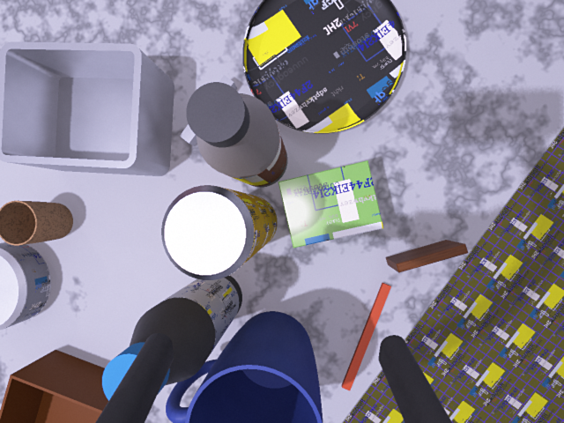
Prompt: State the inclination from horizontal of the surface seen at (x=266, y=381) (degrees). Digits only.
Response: 0

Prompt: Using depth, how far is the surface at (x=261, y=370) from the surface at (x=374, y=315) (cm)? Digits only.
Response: 12.3

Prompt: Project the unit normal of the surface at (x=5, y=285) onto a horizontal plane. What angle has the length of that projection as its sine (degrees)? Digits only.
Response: 0

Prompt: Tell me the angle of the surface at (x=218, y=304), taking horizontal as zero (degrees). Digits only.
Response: 90

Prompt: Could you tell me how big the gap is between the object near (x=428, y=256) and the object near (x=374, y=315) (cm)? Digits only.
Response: 1.8

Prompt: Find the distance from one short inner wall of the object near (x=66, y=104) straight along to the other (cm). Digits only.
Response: 11.5

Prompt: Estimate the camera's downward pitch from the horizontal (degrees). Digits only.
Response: 85

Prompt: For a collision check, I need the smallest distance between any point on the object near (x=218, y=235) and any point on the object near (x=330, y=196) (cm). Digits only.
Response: 1.2

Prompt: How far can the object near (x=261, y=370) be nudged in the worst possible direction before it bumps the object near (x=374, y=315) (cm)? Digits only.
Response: 3.5

